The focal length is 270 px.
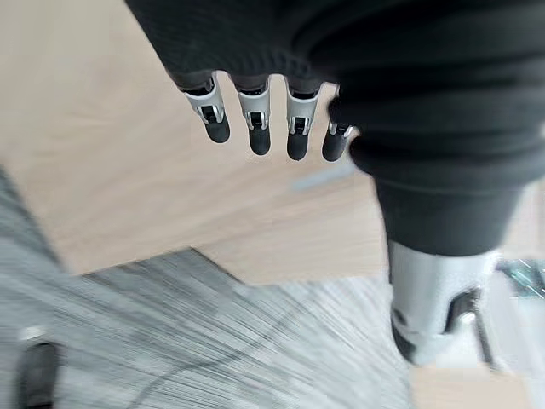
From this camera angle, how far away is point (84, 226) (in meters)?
0.566

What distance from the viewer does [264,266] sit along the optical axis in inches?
31.52

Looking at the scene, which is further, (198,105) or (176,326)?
(176,326)

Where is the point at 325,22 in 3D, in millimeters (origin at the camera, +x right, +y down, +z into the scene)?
(9, -37, 51)

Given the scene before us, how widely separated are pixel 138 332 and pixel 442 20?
2.537 ft

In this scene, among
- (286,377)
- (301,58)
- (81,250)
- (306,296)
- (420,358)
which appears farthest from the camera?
(306,296)

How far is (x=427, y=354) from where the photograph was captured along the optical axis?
3.22 inches

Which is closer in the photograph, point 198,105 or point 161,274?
point 198,105

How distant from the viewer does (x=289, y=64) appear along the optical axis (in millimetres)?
72

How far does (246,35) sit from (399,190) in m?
0.052

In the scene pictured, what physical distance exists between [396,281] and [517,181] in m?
0.039

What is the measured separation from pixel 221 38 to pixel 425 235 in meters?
0.070

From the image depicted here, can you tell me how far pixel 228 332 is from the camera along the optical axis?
85.3 cm

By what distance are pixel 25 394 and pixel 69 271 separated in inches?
8.91

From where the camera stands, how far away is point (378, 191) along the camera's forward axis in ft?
0.228

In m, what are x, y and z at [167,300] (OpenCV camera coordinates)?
(-0.296, 0.221, 0.723)

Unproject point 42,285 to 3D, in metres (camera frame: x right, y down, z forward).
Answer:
(-0.466, 0.132, 0.533)

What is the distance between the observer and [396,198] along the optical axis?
0.210ft

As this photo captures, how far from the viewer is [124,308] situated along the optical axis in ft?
2.092

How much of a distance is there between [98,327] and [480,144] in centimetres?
73.6

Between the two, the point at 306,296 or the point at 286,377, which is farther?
the point at 306,296

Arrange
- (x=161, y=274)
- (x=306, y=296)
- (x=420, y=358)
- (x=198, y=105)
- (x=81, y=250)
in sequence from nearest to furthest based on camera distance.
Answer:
(x=420, y=358) < (x=198, y=105) < (x=81, y=250) < (x=161, y=274) < (x=306, y=296)

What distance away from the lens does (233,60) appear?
0.076m
